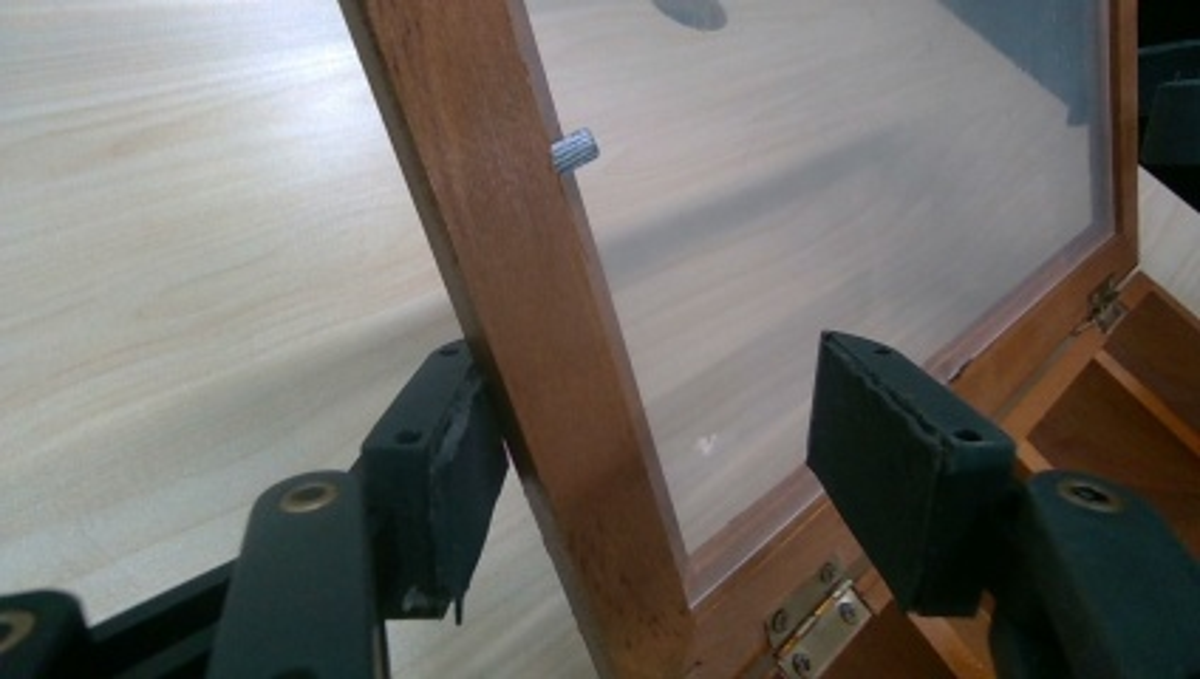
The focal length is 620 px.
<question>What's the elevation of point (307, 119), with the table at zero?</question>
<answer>0.0 centimetres</answer>
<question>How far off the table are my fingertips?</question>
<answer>7.5 centimetres</answer>
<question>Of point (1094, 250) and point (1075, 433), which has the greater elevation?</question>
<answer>point (1094, 250)</answer>
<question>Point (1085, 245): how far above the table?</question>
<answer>6.0 centimetres</answer>
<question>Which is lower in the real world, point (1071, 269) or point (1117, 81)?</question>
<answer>point (1071, 269)</answer>
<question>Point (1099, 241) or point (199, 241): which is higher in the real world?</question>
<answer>point (1099, 241)</answer>
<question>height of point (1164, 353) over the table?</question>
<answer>4.0 centimetres</answer>
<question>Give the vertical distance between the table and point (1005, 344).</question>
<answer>5.4 centimetres</answer>
